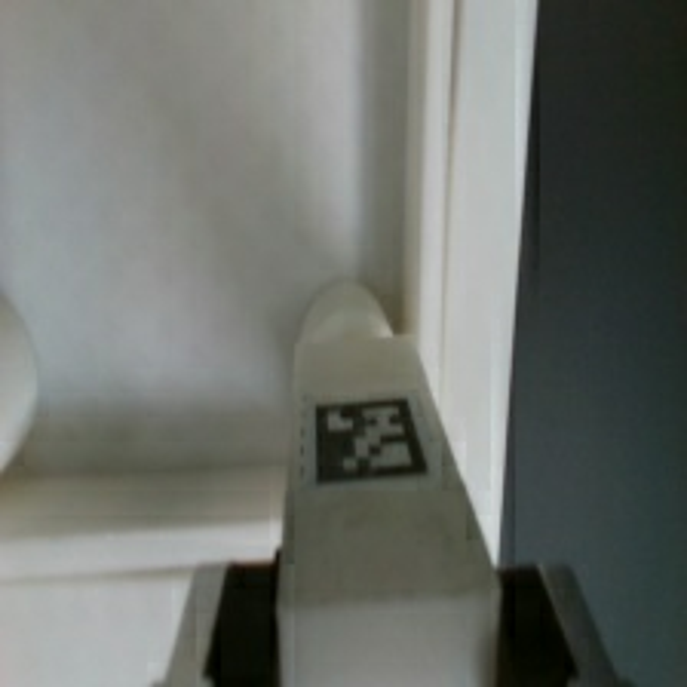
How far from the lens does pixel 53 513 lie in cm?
14.1

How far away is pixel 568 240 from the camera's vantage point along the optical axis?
16.6 centimetres

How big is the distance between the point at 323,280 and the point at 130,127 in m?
0.063

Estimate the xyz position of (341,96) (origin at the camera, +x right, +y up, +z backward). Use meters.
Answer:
(-0.002, 0.042, -0.150)

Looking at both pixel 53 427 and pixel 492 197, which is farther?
pixel 53 427

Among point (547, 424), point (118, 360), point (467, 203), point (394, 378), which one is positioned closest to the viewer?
point (394, 378)

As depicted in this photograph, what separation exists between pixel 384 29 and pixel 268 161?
1.67 inches

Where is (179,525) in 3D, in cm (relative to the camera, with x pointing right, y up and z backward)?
(-4.8, -3.0, -13.7)

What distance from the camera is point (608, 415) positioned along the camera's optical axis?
176 millimetres

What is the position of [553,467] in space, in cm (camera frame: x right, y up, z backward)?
(7.4, -2.6, -17.6)

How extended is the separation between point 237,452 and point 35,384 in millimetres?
62

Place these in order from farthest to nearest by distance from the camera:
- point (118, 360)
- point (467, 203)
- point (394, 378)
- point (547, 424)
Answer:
point (547, 424) → point (118, 360) → point (467, 203) → point (394, 378)

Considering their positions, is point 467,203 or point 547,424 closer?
point 467,203

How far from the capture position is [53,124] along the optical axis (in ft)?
0.468

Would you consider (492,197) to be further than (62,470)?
No

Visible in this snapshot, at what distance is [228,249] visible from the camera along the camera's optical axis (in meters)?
0.152

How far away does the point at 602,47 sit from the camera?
0.159 meters

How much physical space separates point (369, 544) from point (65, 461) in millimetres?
124

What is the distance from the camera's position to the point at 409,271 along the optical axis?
14.7 centimetres

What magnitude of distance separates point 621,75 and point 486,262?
0.227 feet

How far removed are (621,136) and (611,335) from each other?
0.039m

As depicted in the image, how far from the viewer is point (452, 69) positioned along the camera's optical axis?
0.420 feet

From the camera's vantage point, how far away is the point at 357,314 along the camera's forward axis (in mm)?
147
